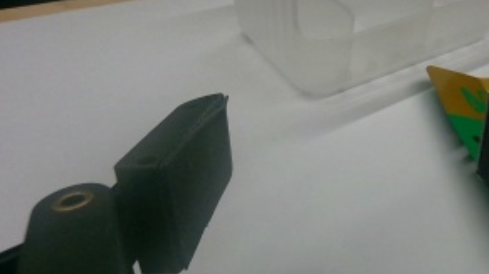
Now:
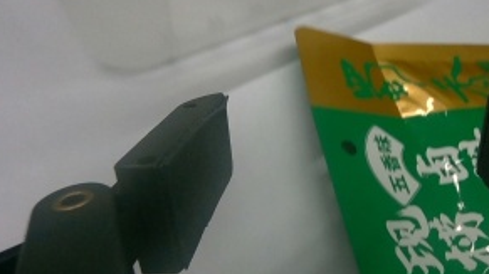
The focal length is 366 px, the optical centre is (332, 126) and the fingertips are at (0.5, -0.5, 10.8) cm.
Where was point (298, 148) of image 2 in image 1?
[438, 144]
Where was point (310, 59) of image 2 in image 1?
[440, 86]
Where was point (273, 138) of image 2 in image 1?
[418, 138]
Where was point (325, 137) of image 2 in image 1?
[461, 133]
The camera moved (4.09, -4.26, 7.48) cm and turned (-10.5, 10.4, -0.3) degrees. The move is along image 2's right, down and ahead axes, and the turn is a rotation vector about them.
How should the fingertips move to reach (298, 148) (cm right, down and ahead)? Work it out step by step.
Match in image 1: (438, 144)
Lens distortion: small
Without the rotation = (438, 144) rotated by (10.5, -10.4, 0.3) degrees = (369, 77)
Parallax in x = 369 - 298 = 71 px
Pixels from centre = 369 - 332 = 37 px
Depth = (focal length * move right - pixels from centre * move ahead) / parallax = (366 * 4.09 - 37 * 7.48) / 71 = (1496.94 - 276.76) / 71 = 1220.18 / 71 = 17.2 cm
Right of the camera = (x - centre x) * depth / focal length = (298 - 332) * 17.2 / 366 = -1.6 cm
Down from the camera = (y - centre y) * depth / focal length = (148 - 126) * 17.2 / 366 = 1.0 cm
Offset = (right, down, depth) - fingertips = (-1.6, 1.0, 17.2) - (0.5, -0.5, 10.8) = (-2.1, 1.5, 6.4) cm
Between the fingers? no
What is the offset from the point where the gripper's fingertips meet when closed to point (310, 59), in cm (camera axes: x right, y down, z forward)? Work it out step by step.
Match in image 1: (440, 86)
Lens distortion: small
Without the rotation = (440, 86) rotated by (10.5, -10.4, 0.3) degrees = (374, 19)
Parallax in x = 374 - 310 = 64 px
Pixels from centre = 374 - 332 = 42 px
Depth = (focal length * move right - pixels from centre * move ahead) / parallax = (366 * 4.09 - 42 * 7.48) / 64 = (1496.94 - 314.16) / 64 = 1182.78 / 64 = 18.5 cm
Right of the camera = (x - centre x) * depth / focal length = (310 - 332) * 18.5 / 366 = -1.1 cm
Down from the camera = (y - centre y) * depth / focal length = (59 - 126) * 18.5 / 366 = -3.4 cm
Offset = (right, down, depth) - fingertips = (-1.1, -3.4, 18.5) - (0.5, -0.5, 10.8) = (-1.6, -2.9, 7.7) cm
Between the fingers? no
